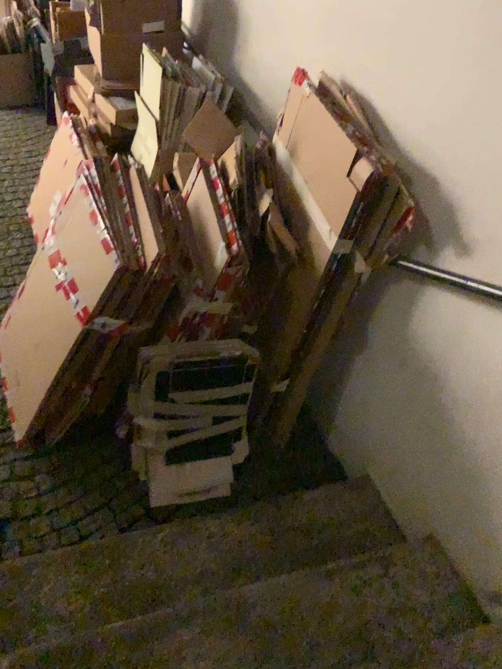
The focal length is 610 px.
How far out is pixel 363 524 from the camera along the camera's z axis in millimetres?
2032

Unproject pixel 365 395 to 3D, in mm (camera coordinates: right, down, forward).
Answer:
(386, 205, 2042)

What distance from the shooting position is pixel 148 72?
2.53 meters

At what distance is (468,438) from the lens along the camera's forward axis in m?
1.60

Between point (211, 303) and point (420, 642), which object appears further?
point (211, 303)

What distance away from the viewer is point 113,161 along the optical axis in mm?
2181

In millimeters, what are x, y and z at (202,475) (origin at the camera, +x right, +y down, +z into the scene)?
(-173, 508, 2197)

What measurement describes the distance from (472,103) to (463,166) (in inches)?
5.8

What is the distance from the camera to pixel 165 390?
201cm

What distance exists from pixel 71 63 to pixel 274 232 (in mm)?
2029

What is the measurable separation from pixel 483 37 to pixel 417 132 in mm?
308

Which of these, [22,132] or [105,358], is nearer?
[105,358]

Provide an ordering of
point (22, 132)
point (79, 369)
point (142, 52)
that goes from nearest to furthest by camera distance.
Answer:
point (79, 369), point (142, 52), point (22, 132)

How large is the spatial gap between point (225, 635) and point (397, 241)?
3.79ft

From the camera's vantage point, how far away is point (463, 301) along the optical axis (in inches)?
60.8

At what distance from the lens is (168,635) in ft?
5.09

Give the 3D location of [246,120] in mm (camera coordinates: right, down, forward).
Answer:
(-21, -880, 2489)

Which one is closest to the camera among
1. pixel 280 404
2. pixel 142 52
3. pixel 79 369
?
pixel 79 369

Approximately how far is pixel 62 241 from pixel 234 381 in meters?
0.75

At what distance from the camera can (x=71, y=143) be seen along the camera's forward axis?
263 cm

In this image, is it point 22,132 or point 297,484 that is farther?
point 22,132

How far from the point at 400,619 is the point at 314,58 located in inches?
69.0

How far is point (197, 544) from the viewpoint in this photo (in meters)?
1.87
